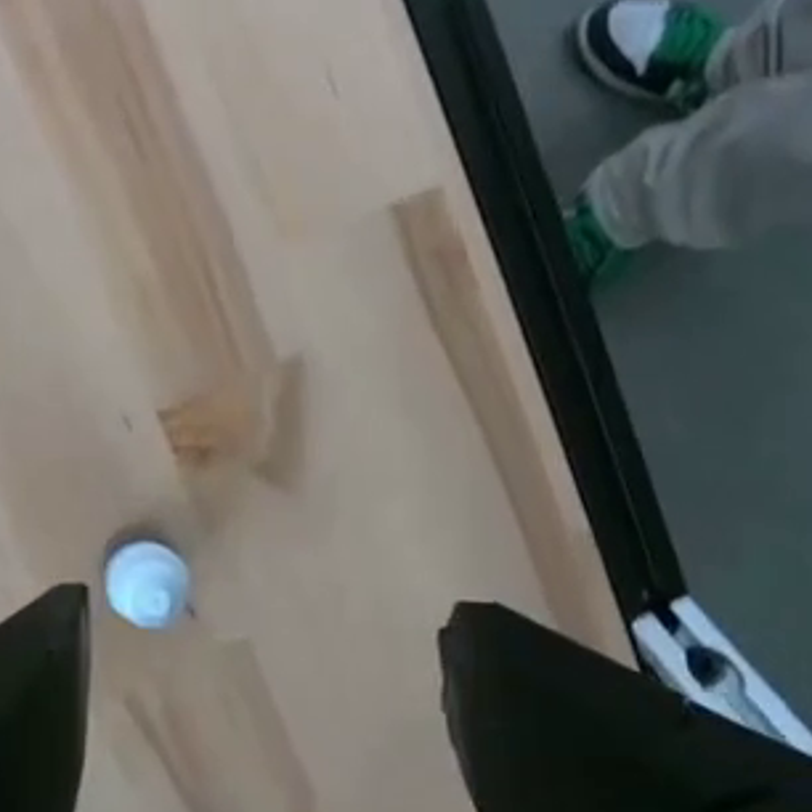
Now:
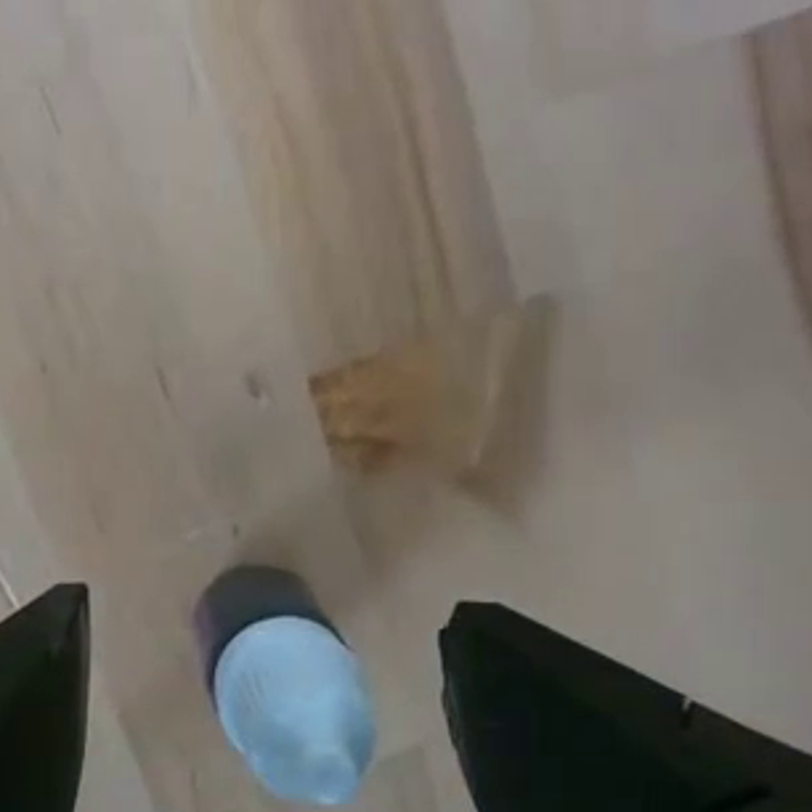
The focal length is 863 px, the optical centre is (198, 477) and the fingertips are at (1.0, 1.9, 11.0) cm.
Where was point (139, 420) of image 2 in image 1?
[59, 446]
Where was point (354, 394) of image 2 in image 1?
[186, 420]
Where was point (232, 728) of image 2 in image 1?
[129, 629]
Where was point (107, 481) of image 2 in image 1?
[42, 484]
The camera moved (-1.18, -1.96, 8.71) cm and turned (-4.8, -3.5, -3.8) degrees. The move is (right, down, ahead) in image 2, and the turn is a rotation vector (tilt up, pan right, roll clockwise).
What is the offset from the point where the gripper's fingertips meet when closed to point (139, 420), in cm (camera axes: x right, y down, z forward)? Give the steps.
Match in image 1: (59, 446)
Lens distortion: small
Corrected for the turn = (59, 446) rotated by (4.8, 3.5, 3.8) degrees = (117, 366)
Parallax in y = 366 - 420 = -54 px
Pixels from centre = 366 - 477 = -111 px
Depth = (focal length * move down - pixels from centre * move ahead) / parallax = (863 * (-1.96) - (-111) * 8.71) / (-54) = (-1691.48 - (-966.81)) / (-54) = -724.67 / (-54) = 13.4 cm
Right of the camera = (x - centre x) * depth / focal length = (139 - 198) * 13.4 / 863 = -0.9 cm
Down from the camera = (y - centre y) * depth / focal length = (420 - 477) * 13.4 / 863 = -0.9 cm
From the fingertips = (right, down, depth) - fingertips = (-0.9, -0.9, 13.4) - (1.0, 1.9, 11.0) = (-1.9, -2.8, 2.4) cm
If I closed now, would that point be between the fingertips? no
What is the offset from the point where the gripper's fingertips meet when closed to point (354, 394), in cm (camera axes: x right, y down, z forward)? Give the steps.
Match in image 1: (186, 420)
Lens distortion: small
Corrected for the turn = (186, 420) rotated by (4.8, 3.5, 3.8) degrees = (245, 348)
Parallax in x = 245 - 354 = -109 px
Pixels from centre = 245 - 198 = 47 px
Depth = (focal length * move right - pixels from centre * move ahead) / parallax = (863 * (-1.18) - 47 * 8.71) / (-109) = (-1018.34 - 409.37) / (-109) = -1427.71 / (-109) = 13.1 cm
Right of the camera = (x - centre x) * depth / focal length = (354 - 198) * 13.1 / 863 = 2.4 cm
Down from the camera = (y - centre y) * depth / focal length = (394 - 477) * 13.1 / 863 = -1.3 cm
From the fingertips = (right, down, depth) - fingertips = (2.4, -1.3, 13.1) - (1.0, 1.9, 11.0) = (1.4, -3.2, 2.1) cm
If I closed now, would that point be between the fingertips? no
